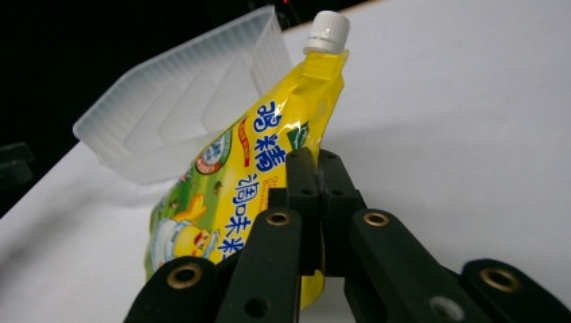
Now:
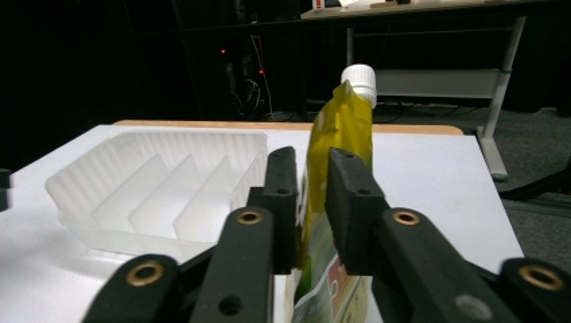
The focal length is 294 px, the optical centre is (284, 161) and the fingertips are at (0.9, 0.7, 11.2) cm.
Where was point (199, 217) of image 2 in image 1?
[224, 106]
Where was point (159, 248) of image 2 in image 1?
[193, 151]
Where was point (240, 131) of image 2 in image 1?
[241, 20]
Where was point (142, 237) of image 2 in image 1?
[174, 146]
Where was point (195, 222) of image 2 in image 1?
[222, 112]
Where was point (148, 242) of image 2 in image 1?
[182, 149]
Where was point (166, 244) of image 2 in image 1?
[198, 142]
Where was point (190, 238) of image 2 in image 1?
[219, 128]
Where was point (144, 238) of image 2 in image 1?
[177, 147]
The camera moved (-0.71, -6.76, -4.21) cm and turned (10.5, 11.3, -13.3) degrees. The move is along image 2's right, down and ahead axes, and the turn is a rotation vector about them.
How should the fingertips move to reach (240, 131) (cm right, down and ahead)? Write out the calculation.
Same point in image 1: (241, 20)
Lens distortion: small
Without the rotation = (241, 20) rotated by (-10.5, -11.3, 13.3) degrees = (212, 65)
Shift in y = 65 - 131 = -66 px
Pixels from centre = 65 - 161 = -96 px
Depth = (focal length · move down - pixels from centre · move ahead) / shift = (294 · (-6.76) - (-96) · (-4.21)) / (-66) = (-1987.44 - 404.16) / (-66) = -2391.6 / (-66) = 36.2 cm
Right of the camera = (x - centre x) · depth / focal length = (240 - 284) · 36.2 / 294 = -5.4 cm
Down from the camera = (y - centre y) · depth / focal length = (131 - 161) · 36.2 / 294 = -3.7 cm
Offset = (right, down, depth) - fingertips = (-5.4, -3.7, 36.2) - (0.9, 0.7, 11.2) = (-6.3, -4.4, 25.0) cm
Between the fingers? no
